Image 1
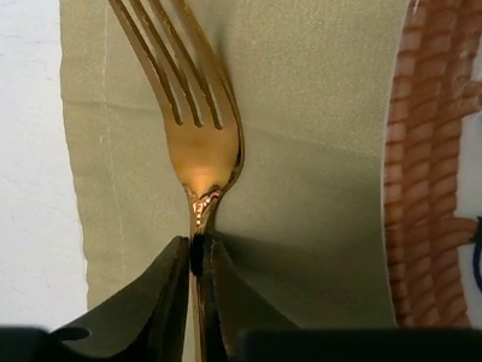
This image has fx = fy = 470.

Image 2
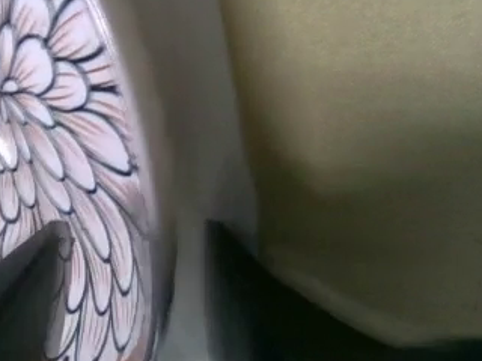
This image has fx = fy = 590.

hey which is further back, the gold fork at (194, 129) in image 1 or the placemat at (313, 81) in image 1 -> the gold fork
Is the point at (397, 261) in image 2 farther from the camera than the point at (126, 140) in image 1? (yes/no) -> no
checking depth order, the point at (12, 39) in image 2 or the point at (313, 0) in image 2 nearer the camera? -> the point at (313, 0) in image 2
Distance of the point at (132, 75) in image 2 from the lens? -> 10.5cm
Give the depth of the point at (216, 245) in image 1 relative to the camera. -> 13.0cm
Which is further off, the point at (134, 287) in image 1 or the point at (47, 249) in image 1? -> the point at (47, 249) in image 1
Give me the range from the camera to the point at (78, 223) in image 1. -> 18.8cm
